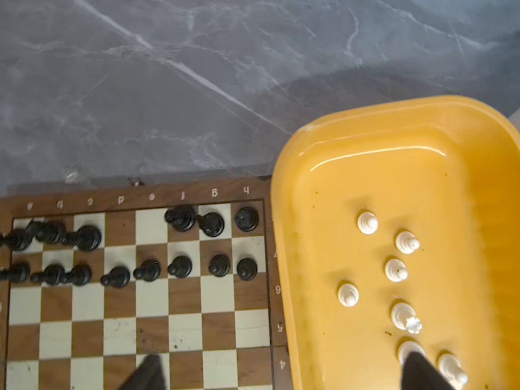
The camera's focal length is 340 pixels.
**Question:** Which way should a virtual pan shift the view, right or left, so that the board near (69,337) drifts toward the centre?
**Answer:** left

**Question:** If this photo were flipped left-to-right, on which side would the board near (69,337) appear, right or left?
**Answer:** right

